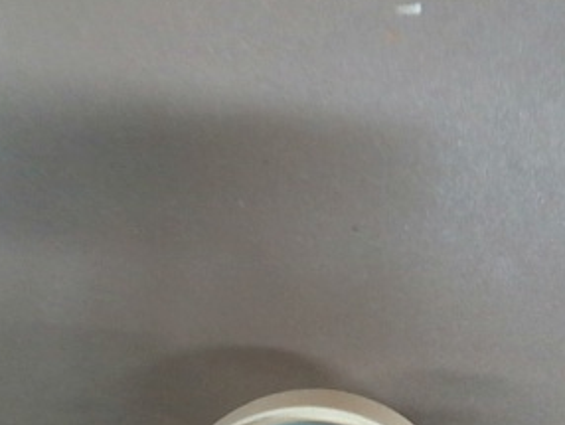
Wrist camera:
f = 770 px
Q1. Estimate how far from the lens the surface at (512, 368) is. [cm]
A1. Approximately 18.8cm.

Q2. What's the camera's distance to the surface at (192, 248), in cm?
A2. Approximately 19.3cm.

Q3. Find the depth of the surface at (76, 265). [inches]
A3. Approximately 7.7in.

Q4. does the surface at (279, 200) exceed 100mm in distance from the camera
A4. Yes.

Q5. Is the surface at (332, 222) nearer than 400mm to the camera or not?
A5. Yes.

